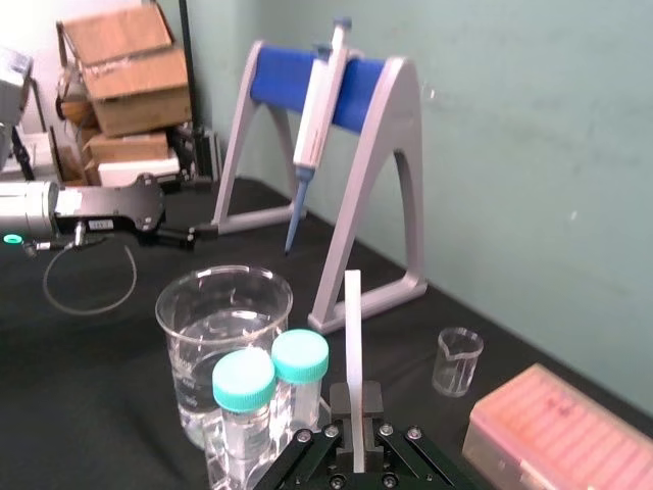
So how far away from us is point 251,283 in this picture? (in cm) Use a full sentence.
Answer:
Point 251,283 appears at a camera distance of 32.3cm.
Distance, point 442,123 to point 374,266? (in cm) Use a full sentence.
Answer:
Taking depth into account, point 442,123 and point 374,266 are 36.9cm apart.
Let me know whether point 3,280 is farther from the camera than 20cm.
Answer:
yes
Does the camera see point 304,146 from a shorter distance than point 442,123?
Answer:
yes
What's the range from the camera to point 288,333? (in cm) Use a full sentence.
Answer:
Point 288,333 sits 25.0cm from the camera.
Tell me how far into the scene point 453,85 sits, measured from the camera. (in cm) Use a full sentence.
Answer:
The depth of point 453,85 is 73.3cm.
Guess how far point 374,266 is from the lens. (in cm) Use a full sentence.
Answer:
Looking through the camera, point 374,266 is about 57.3cm away.
